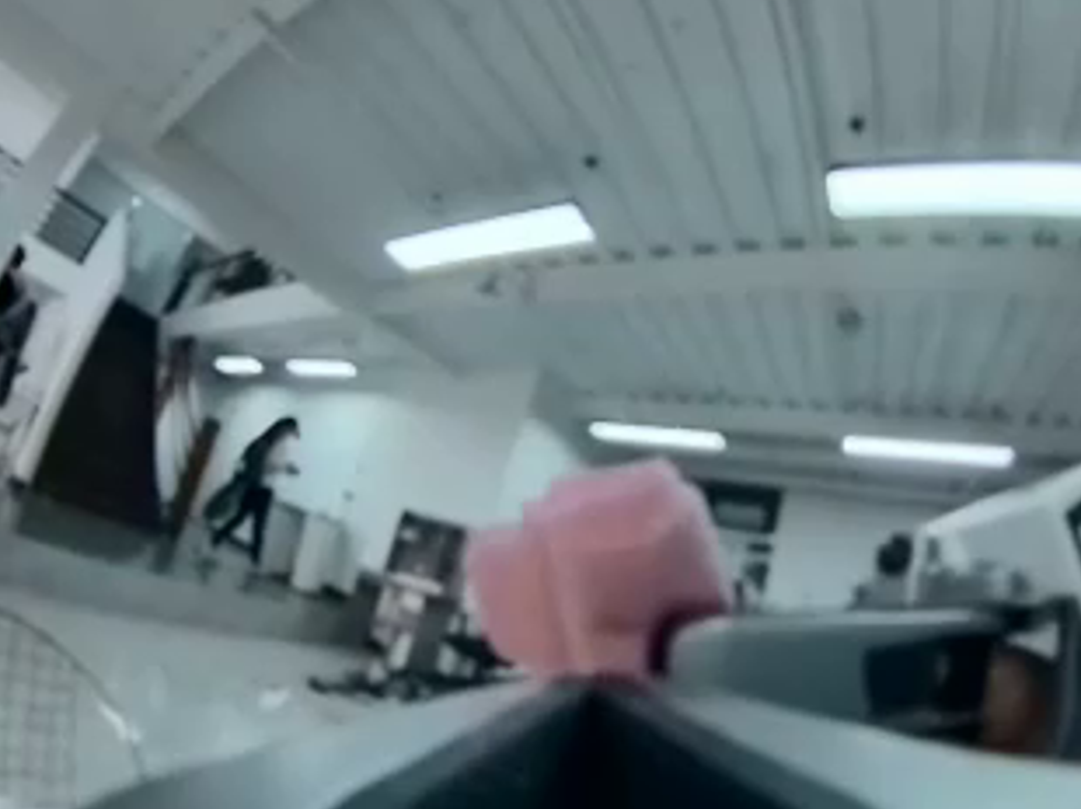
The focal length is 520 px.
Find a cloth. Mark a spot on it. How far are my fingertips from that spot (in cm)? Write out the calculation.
Where the fingertips would meet: pixel (619, 662), depth ≈ 11.0 cm
Cloth: pixel (598, 570), depth ≈ 14.0 cm
Forward = object depth - fingertip depth = 14.0 - 11.0 = 3.0 cm
Right of the fingertips ≈ -0.4 cm
Down from the fingertips ≈ -1.3 cm
Total distance = sqrt(forward^2 + right^2 + down^2) = sqrt(3.0^2 + (-0.4)^2 + (-1.3)^2) = 3.3 cm
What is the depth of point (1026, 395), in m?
2.829
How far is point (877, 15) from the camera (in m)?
1.293
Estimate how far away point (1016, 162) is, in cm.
125.4
